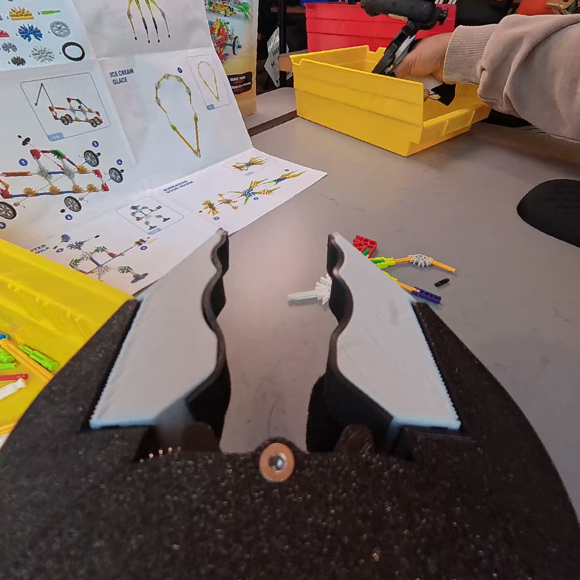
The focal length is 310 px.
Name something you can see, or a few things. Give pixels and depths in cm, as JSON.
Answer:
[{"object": "folded instruction sheet", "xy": [83, 92], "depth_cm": 29.8}, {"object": "yellow bin", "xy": [356, 100], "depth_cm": 47.2}, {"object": "grey table", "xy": [510, 357], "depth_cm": 22.8}]

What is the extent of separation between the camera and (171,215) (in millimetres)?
348

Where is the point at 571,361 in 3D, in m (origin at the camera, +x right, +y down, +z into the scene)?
(0.198, 0.048, 0.226)

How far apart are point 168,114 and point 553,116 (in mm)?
492

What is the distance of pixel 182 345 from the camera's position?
3.12 inches

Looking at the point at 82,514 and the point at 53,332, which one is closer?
the point at 82,514

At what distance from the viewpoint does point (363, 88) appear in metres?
0.451

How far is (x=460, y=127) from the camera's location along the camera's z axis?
0.481 m

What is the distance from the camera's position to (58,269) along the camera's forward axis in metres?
0.135

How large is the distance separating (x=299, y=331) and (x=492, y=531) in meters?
0.193

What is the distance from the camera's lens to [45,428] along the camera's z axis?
2.43 inches

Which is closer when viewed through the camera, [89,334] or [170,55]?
[89,334]

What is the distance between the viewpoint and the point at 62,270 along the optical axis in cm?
13.4

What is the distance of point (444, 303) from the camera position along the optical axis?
0.263 metres

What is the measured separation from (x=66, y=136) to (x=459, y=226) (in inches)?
16.96

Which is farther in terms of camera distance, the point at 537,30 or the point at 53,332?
the point at 537,30

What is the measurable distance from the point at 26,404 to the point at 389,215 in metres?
0.359

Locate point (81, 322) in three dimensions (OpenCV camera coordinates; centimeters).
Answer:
(-10.3, 1.5, 15.0)
